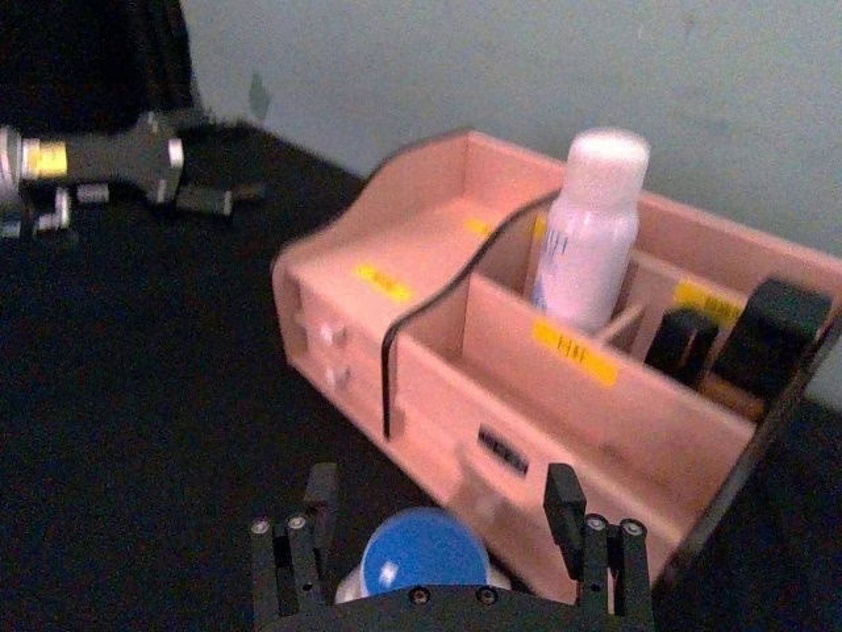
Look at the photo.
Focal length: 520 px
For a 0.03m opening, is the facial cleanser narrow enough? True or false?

False

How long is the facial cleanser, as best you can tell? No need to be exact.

Approximately 0.10m

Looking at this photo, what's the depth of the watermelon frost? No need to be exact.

Approximately 0.22m

